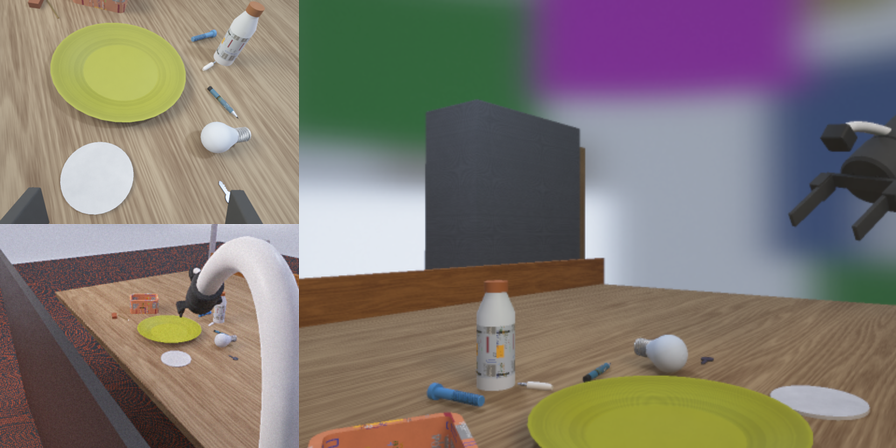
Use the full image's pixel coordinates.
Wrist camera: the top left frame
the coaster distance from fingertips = 209 mm
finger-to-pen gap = 344 mm
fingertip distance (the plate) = 330 mm
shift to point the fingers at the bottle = right 176 mm / up 83 mm
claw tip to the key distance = 259 mm
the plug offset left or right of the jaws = right 127 mm
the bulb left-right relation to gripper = right
